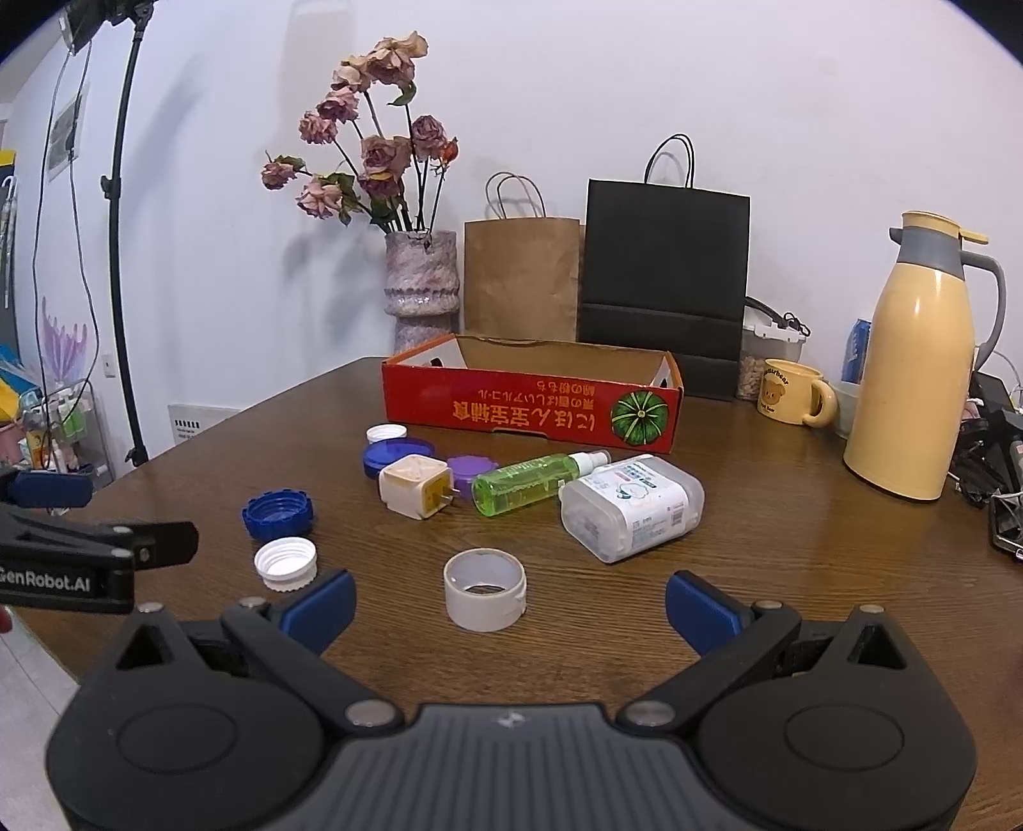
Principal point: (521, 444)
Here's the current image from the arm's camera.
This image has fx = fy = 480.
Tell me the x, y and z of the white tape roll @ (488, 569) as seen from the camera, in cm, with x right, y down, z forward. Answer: (-1.5, 6.3, 27.2)
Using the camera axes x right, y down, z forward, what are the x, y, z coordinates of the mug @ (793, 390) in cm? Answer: (39.6, -10.0, 58.4)
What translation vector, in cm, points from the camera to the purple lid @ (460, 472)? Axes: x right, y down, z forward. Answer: (-4.4, 0.8, 38.4)
